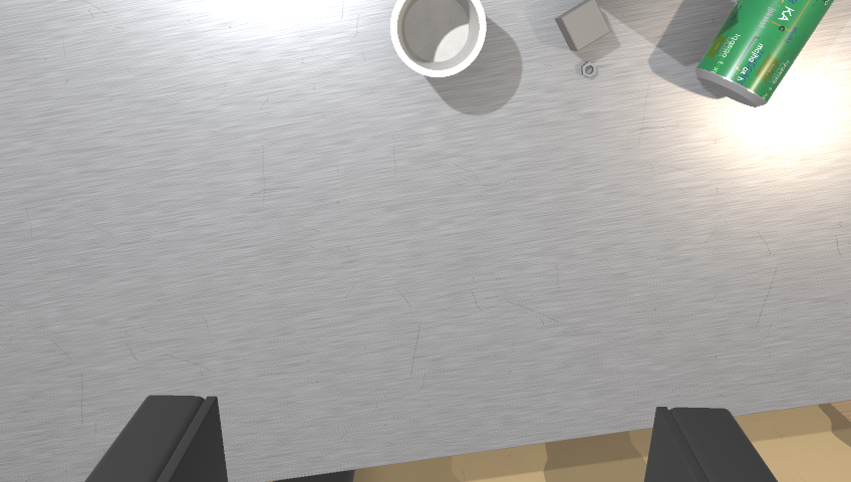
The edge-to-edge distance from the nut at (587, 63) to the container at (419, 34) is 8.3 cm.
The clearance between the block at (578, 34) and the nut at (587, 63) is 1.3 cm.
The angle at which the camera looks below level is 72 deg.
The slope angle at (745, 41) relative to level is 40 deg.
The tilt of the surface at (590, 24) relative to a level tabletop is 0 deg.
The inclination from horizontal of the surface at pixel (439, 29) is 0 deg.
